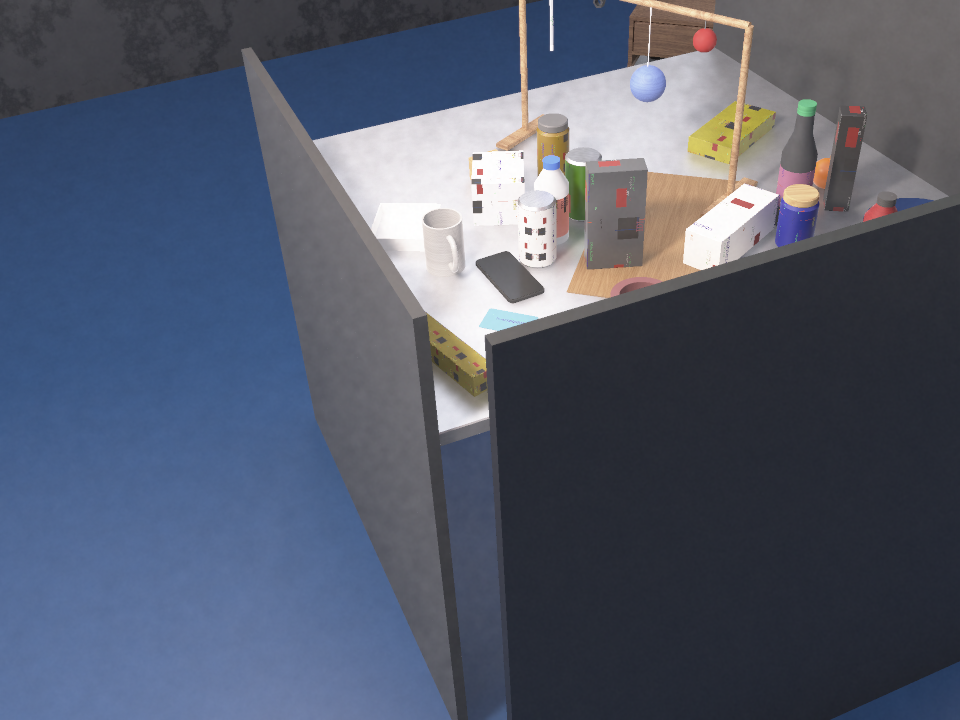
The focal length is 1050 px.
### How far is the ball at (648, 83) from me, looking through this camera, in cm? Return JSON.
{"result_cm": 192}

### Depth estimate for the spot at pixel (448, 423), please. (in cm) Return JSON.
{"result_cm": 154}

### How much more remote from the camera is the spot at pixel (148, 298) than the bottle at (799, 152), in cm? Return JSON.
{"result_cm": 138}

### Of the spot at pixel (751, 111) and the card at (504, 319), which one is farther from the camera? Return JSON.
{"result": "spot at pixel (751, 111)"}

